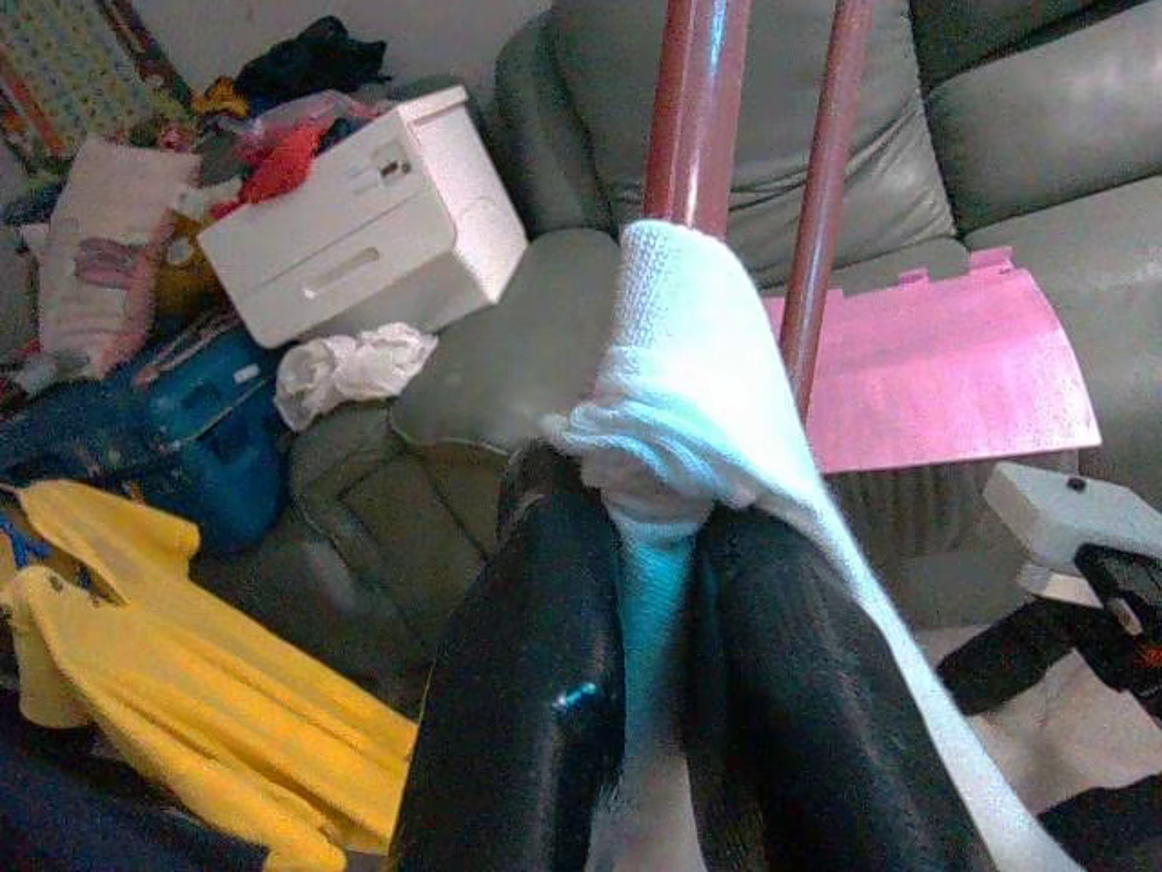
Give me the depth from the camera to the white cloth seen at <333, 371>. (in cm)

It's about 99.9 centimeters away.

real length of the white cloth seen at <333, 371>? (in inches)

I'd guess 9.6 inches.

